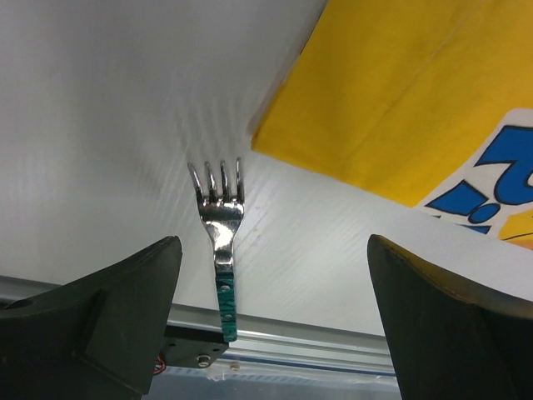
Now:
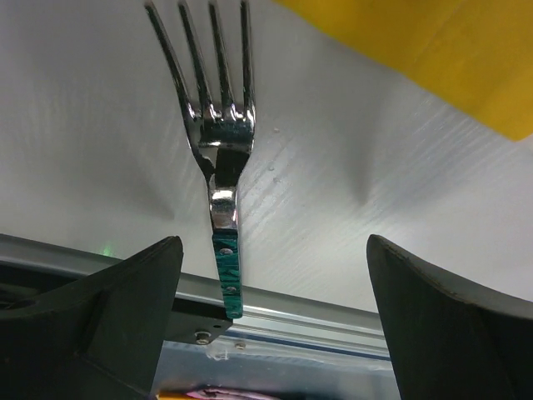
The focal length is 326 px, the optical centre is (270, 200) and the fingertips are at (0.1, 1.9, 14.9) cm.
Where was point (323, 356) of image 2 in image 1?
[309, 373]
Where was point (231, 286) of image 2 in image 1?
[228, 314]
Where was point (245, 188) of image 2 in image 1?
[237, 243]
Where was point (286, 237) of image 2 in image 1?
[269, 274]
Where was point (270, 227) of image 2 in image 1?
[257, 267]
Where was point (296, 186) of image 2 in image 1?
[273, 239]
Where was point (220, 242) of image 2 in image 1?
[221, 282]
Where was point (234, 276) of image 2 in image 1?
[231, 306]
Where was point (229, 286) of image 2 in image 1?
[226, 314]
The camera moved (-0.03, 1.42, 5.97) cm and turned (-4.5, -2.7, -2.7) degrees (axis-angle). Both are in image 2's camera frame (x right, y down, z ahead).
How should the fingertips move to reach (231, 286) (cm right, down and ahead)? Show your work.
In image 1: (228, 314)
Lens distortion: small, but the shift is too small to rely on once the turn is undone
Estimated depth ≈ 19.2 cm
Right of the camera = (x - centre x) · depth / focal length = (231 - 270) · 19.2 / 326 = -2.3 cm
Down from the camera = (y - centre y) · depth / focal length = (286 - 200) · 19.2 / 326 = 5.1 cm
Offset = (right, down, depth) - fingertips = (-2.3, 5.1, 19.2) - (0.1, 1.9, 14.9) = (-2.4, 3.2, 4.3) cm
Between the fingers? no
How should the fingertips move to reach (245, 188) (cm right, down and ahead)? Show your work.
In image 1: (237, 243)
Lens distortion: small
With the camera's turn undone = (237, 243) rotated by (4.5, 2.7, 2.7) degrees = (251, 216)
Parallax in y = 216 - 188 = 28 px
Pixels from centre = 216 - 200 = 16 px
Depth = (focal length · move down - pixels from centre · move ahead) / parallax = (326 · 1.42 - 16 · 5.97) / 28 = (462.92 - 95.52) / 28 = 367.4 / 28 = 13.1 cm
Right of the camera = (x - centre x) · depth / focal length = (245 - 270) · 13.1 / 326 = -1.0 cm
Down from the camera = (y - centre y) · depth / focal length = (188 - 200) · 13.1 / 326 = -0.5 cm
Offset = (right, down, depth) - fingertips = (-1.0, -0.5, 13.1) - (0.1, 1.9, 14.9) = (-1.1, -2.4, -1.8) cm
Between the fingers? no
